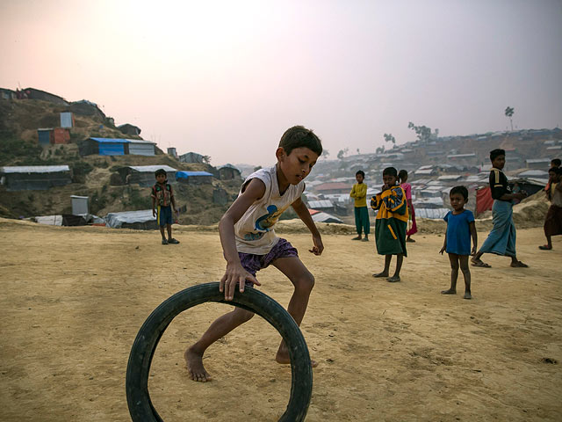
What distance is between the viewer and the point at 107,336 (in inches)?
122

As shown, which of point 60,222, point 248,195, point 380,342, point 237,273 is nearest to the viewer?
point 237,273

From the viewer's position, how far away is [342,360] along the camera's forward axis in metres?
2.79

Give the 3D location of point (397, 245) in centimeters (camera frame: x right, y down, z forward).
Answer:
(177, 53, 560)

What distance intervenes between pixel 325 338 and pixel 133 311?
1.94m

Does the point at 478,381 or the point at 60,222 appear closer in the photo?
the point at 478,381

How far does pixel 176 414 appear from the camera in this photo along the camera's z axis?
6.76 ft

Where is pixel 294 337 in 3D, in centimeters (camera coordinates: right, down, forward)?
(7, 62, 181)

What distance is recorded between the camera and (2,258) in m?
5.93

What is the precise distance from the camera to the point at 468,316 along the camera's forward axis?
150 inches

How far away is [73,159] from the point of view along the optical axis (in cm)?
4094

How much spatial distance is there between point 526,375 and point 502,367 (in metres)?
0.16

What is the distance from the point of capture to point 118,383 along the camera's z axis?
2.36 meters

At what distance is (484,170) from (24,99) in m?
69.4

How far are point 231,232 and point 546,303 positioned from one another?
13.7 ft

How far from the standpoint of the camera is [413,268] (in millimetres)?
6559

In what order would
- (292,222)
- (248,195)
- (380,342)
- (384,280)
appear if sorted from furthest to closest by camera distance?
(292,222)
(384,280)
(380,342)
(248,195)

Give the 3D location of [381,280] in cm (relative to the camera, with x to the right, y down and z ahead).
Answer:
(153, 106, 561)

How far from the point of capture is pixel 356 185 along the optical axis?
9883 mm

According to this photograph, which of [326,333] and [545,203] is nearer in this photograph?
[326,333]

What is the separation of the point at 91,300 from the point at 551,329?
4.63 m

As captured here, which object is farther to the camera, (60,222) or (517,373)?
(60,222)

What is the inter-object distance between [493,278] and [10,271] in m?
7.06
